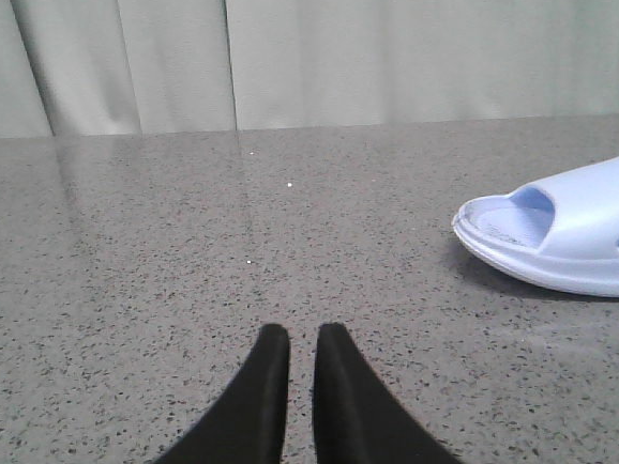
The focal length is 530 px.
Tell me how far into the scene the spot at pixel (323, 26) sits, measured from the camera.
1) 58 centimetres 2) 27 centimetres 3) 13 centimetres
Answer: 1
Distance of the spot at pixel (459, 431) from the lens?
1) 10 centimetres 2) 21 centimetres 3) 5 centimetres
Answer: 2
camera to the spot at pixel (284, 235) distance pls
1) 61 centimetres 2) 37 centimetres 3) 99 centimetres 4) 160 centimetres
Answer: 2
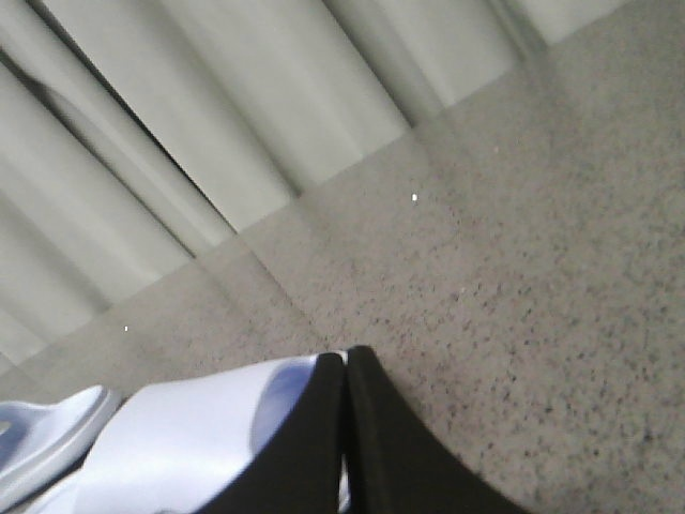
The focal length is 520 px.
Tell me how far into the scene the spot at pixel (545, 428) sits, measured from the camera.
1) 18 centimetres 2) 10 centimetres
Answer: 1
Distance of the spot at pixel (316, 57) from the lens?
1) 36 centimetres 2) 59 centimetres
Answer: 2
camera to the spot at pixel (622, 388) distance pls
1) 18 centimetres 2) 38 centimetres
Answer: 1
